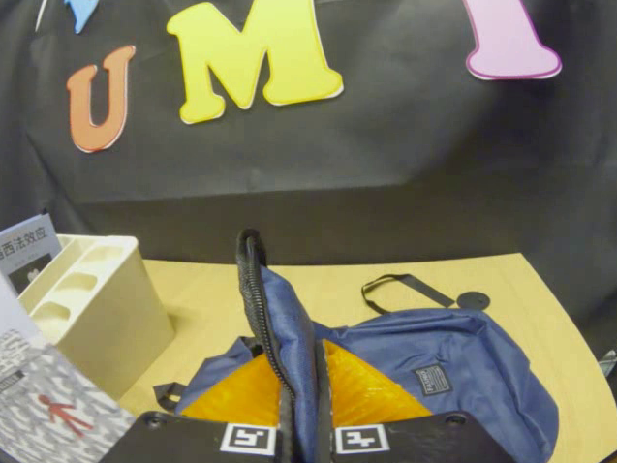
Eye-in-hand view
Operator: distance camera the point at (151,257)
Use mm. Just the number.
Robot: 742
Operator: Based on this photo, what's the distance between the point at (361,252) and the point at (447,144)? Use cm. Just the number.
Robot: 27.5
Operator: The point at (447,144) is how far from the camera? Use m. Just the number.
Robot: 0.438
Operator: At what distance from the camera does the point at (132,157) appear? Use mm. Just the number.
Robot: 645
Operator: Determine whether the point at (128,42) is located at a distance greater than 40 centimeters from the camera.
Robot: Yes.
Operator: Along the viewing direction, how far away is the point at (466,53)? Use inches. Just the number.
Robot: 14.0
